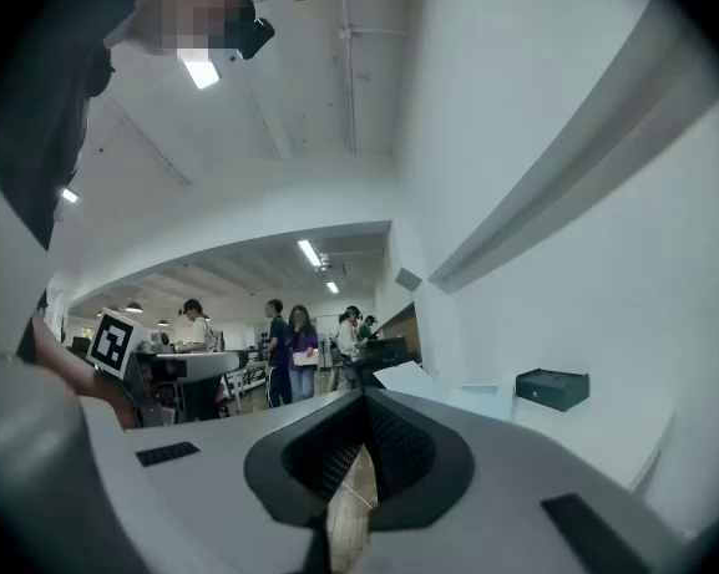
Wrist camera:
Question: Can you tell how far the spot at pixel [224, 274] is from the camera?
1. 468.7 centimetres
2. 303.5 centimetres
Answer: 1

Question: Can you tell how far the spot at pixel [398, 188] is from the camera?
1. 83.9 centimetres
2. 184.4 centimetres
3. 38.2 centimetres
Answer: 2

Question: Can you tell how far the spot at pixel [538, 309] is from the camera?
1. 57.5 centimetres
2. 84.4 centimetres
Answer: 1

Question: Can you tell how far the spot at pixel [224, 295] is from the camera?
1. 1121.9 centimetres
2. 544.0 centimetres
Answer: 2

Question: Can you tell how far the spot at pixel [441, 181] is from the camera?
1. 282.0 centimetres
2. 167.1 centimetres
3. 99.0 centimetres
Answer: 3

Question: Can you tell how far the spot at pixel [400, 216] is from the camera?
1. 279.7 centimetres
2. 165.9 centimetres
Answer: 2

